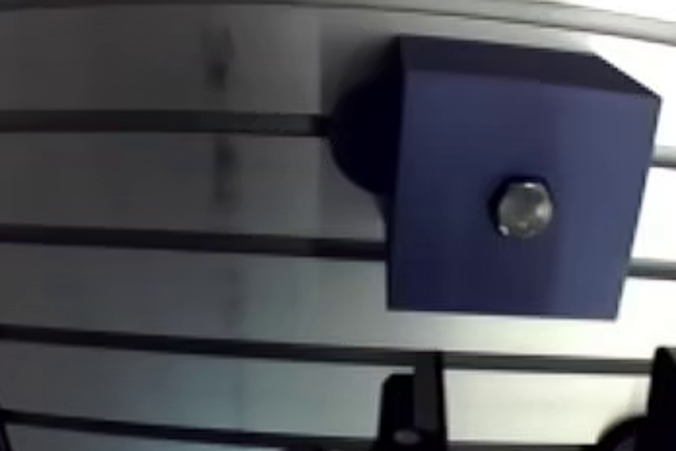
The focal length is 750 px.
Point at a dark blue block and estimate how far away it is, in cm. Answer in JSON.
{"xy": [513, 201], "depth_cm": 21.2}
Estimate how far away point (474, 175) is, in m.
0.211
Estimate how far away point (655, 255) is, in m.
0.304
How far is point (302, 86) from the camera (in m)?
0.264
